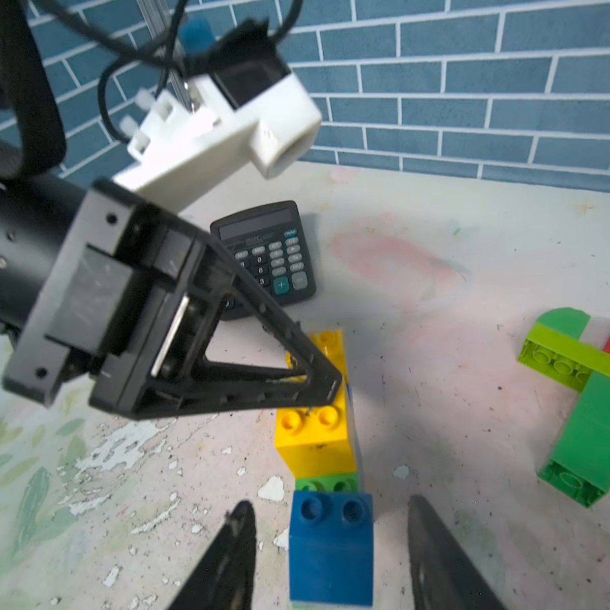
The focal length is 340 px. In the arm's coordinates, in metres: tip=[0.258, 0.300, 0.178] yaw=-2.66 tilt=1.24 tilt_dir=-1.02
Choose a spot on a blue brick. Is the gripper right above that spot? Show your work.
Blue brick: at (330, 553)
Going straight down, the gripper lands at: (347, 551)
Offset right in the picture ≈ -0.007 m
Offset up in the picture ≈ 0.000 m
Picture right, in the arm's axes = (cos(yaw), sin(yaw)) = (cos(-2.66), sin(-2.66)) = (-0.886, -0.463)
Picture up, in the arm's axes = (-sin(yaw), cos(yaw)) = (0.463, -0.886)
Move = offset right × picture right + offset up × picture up = -0.007 × (-0.886, -0.463) + 0.000 × (0.463, -0.886) = (0.006, 0.003) m
New position = tip + move = (0.258, 0.300) + (0.006, 0.003) = (0.264, 0.303) m
Distance to move = √(0.006² + 0.003²) = 0.007 m
Lined up (within 0.02 m)? 0.007 < 0.02, so yes
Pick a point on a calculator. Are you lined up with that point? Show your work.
Calculator: at (268, 253)
Going straight down, the gripper lands at: (347, 551)
Offset right in the picture ≈ -0.099 m
Offset up in the picture ≈ 0.322 m
Picture right, in the arm's axes = (cos(yaw), sin(yaw)) = (cos(-2.66), sin(-2.66)) = (-0.886, -0.463)
Picture up, in the arm's axes = (-sin(yaw), cos(yaw)) = (0.463, -0.886)
Move = offset right × picture right + offset up × picture up = -0.099 × (-0.886, -0.463) + 0.322 × (0.463, -0.886) = (0.237, -0.239) m
New position = tip + move = (0.258, 0.300) + (0.237, -0.239) = (0.495, 0.061) m
Distance to move = √(0.237² + (-0.239)²) = 0.337 m
Lined up (within 0.02 m)? 0.337 ≥ 0.02, so no
